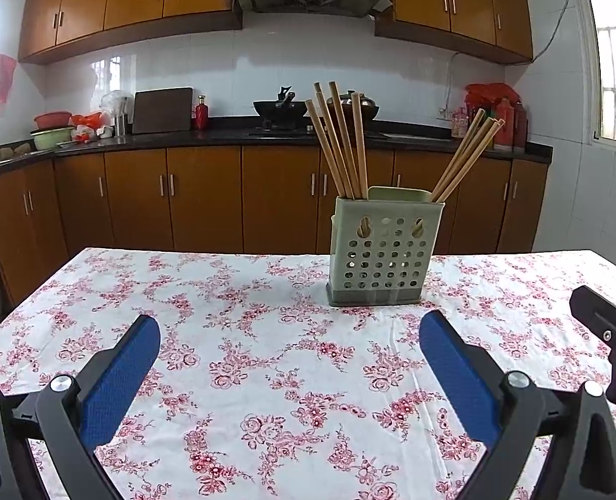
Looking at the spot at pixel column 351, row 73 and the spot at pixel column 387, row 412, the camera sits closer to the spot at pixel column 387, row 412.
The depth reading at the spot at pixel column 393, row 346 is 32 cm.
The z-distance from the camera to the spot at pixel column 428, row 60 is 175 cm.
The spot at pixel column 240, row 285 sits 42 cm from the camera.
